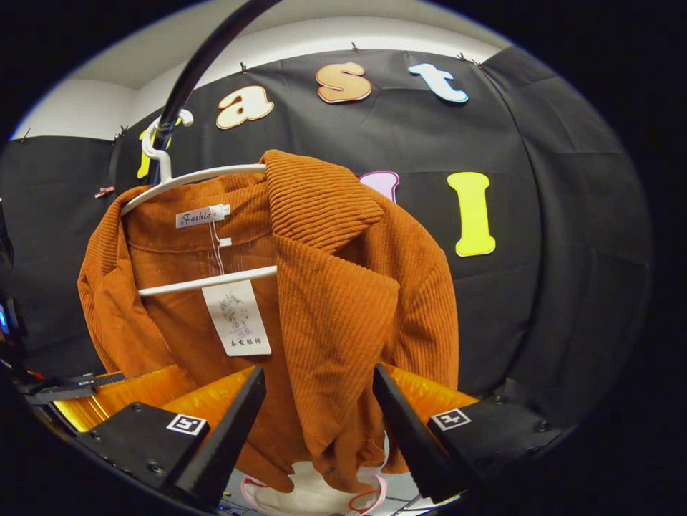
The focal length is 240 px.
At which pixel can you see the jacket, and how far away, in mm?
(341, 301), 126 mm

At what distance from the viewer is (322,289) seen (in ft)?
0.42

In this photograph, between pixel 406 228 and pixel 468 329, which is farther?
pixel 468 329

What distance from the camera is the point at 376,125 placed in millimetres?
605

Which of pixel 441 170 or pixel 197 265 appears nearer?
pixel 197 265

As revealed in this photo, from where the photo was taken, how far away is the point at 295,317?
0.13 m

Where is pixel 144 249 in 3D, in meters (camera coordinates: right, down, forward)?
(-0.173, -0.010, 0.143)

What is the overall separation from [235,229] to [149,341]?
136 millimetres

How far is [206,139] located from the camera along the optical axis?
59.9cm

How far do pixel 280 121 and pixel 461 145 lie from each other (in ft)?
1.98

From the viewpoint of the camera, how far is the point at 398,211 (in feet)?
0.51

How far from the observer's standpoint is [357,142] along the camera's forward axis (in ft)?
2.02

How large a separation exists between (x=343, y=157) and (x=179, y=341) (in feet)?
2.14

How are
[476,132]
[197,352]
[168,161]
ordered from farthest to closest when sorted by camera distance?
[476,132], [197,352], [168,161]

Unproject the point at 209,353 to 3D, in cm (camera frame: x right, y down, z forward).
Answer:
(-12.5, 10.5, 17.3)

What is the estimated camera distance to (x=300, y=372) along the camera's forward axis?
0.13 m

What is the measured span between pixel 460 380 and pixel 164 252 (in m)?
1.05

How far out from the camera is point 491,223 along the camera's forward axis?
24.10 inches

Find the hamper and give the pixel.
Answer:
[313, 494]
